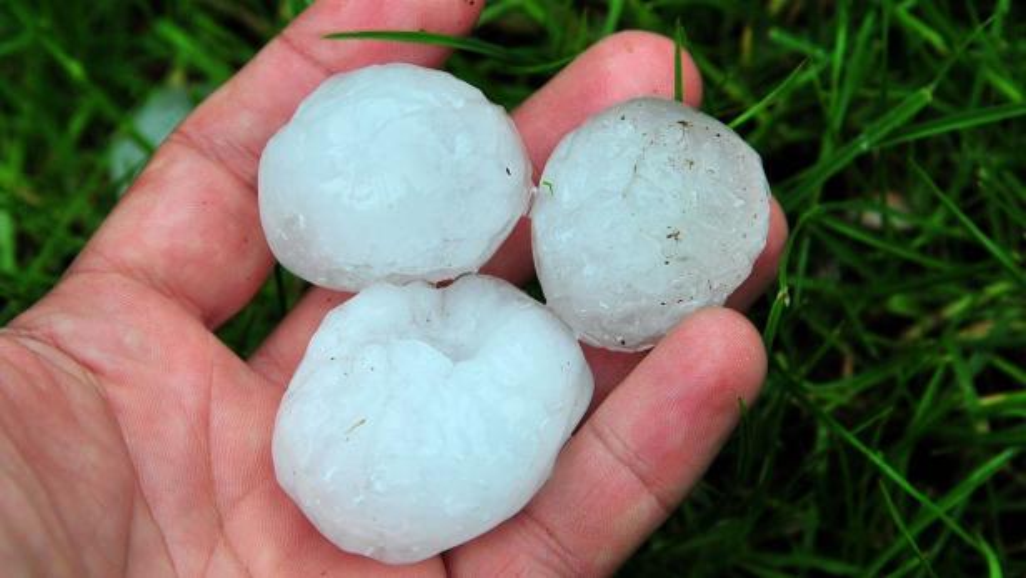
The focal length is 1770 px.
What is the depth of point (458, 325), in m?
0.285
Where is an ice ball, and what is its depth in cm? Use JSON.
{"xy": [427, 413], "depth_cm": 27.1}
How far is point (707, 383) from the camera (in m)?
0.270
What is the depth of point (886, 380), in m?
0.318
